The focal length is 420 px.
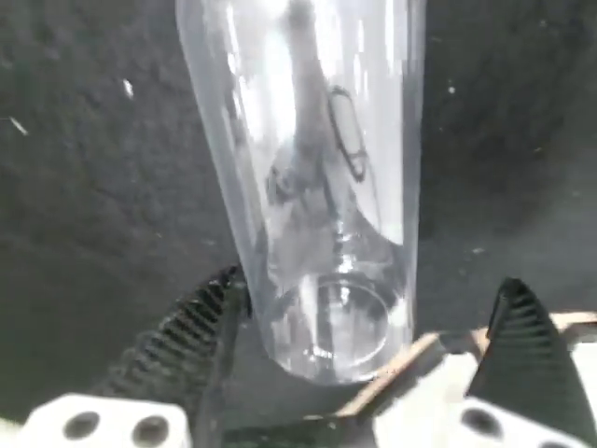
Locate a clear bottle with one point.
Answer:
[298,140]

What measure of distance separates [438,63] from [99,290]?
119 millimetres

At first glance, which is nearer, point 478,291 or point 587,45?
point 587,45

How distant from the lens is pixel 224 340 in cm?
10.1

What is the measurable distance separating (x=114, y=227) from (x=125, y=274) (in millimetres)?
18

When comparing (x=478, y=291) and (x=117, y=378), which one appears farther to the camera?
(x=478, y=291)

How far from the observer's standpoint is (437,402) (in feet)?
0.579

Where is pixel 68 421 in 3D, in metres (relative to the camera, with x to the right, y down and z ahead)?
(-0.039, 0.035, 0.074)

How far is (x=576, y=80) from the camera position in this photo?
10.7 cm

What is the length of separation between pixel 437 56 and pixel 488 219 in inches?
2.09

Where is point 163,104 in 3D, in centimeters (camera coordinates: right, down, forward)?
(-3.2, -2.9, 10.5)

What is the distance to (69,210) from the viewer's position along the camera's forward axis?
0.119 m

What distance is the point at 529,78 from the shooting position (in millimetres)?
106

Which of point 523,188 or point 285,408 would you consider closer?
point 523,188

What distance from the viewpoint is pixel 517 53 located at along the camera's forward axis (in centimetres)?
10.3

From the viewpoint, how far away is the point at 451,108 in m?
0.109

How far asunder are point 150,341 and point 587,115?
0.124 m

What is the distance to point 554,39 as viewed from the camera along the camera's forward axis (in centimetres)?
10.1
